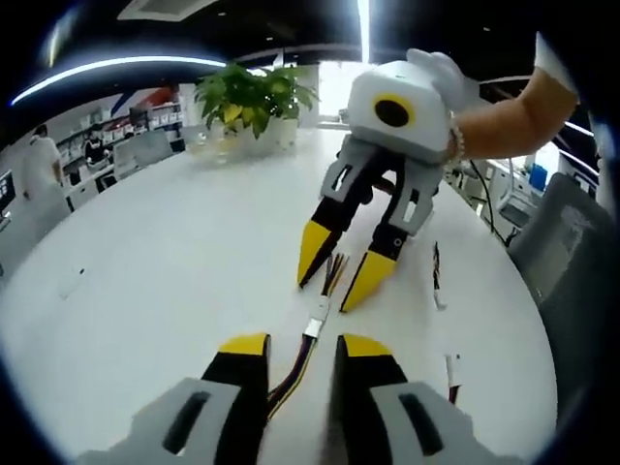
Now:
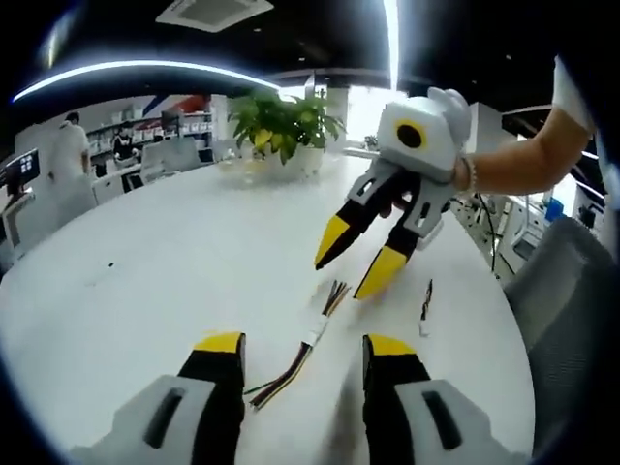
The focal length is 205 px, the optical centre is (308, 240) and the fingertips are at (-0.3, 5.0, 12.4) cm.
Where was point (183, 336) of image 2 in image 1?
[170, 337]
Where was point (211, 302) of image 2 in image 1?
[191, 297]
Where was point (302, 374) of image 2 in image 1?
[309, 369]
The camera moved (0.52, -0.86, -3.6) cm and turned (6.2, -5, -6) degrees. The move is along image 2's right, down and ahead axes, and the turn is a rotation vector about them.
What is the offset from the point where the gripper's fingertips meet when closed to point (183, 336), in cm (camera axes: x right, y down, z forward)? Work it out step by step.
Same point in image 1: (170, 337)
Lens distortion: too large to triangulate
Depth by eye ~ 14.7 cm
Right of the camera ~ -11.5 cm
Down from the camera ~ 8.8 cm
Offset = (right, down, depth) - fingertips = (-11.5, 8.8, 14.7) - (-0.3, 5.0, 12.4) = (-11.2, 3.8, 2.3) cm
Between the fingers? no
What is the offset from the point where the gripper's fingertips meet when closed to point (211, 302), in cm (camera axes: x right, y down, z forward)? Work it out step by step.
Same point in image 1: (191, 297)
Lens distortion: too large to triangulate
Depth by eye ~ 19.1 cm
Right of the camera ~ -10.2 cm
Down from the camera ~ 6.6 cm
Offset = (right, down, depth) - fingertips = (-10.2, 6.6, 19.1) - (-0.3, 5.0, 12.4) = (-9.9, 1.6, 6.7) cm
Between the fingers? no
